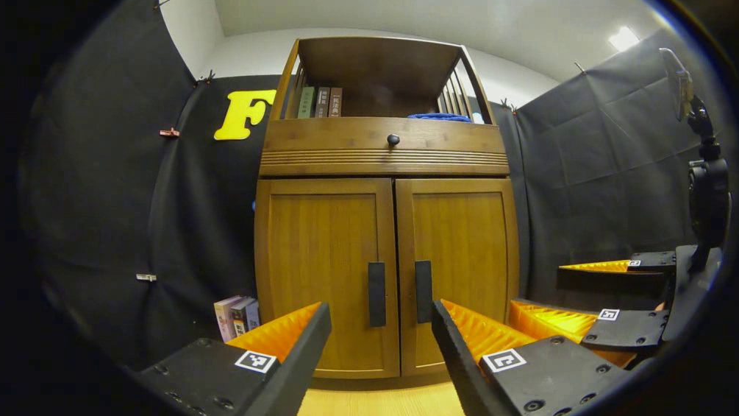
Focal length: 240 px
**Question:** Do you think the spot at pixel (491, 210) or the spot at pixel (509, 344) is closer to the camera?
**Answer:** spot at pixel (509, 344)

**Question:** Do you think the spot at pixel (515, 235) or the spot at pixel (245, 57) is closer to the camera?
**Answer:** spot at pixel (515, 235)

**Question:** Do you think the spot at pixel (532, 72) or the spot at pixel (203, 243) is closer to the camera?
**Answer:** spot at pixel (203, 243)

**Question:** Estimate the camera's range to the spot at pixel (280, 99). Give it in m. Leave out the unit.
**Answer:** 0.533

